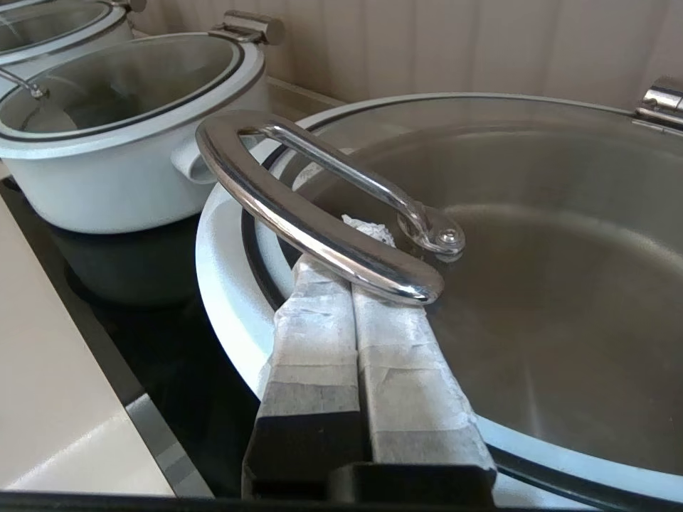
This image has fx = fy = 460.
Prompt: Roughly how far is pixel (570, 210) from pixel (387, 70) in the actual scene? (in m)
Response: approx. 0.306 meters

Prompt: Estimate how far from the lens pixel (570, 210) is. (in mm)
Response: approx. 321 millimeters

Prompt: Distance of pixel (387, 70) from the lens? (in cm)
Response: approx. 54.1 centimeters

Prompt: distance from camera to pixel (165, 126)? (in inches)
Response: approx. 16.2 inches

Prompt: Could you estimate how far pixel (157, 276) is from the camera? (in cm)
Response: approx. 43.7 centimeters

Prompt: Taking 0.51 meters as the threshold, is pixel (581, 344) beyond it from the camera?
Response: no

